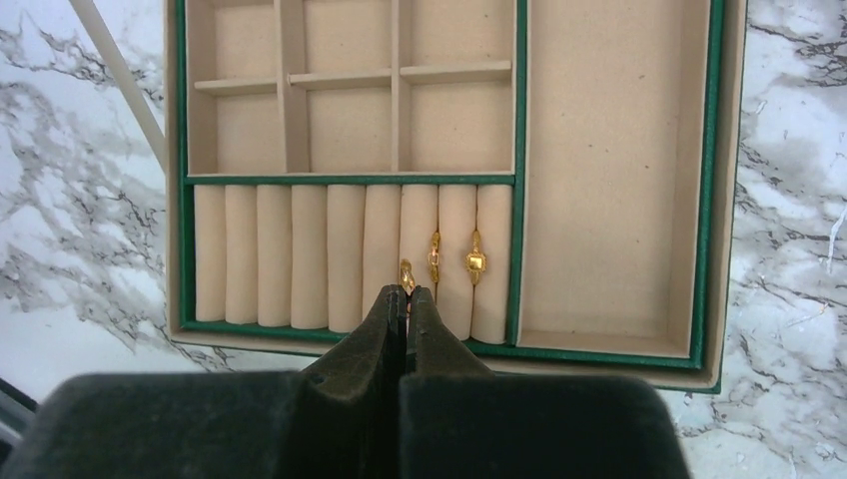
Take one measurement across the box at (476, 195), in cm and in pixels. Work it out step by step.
Actual size: about 22.2 cm
Edge pixels: (168, 195), (732, 195)
Size in the image = 732 - 168 = 564 px
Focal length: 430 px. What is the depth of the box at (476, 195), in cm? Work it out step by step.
Distance = focal length * actual size / size in the image = 430 * 22.2 / 564 = 16.9 cm
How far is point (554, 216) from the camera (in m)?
0.177
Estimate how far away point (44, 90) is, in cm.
27.5
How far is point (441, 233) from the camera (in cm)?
17.3
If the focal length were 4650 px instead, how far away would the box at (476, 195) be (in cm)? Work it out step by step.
Distance = focal length * actual size / size in the image = 4650 * 22.2 / 564 = 183.0 cm
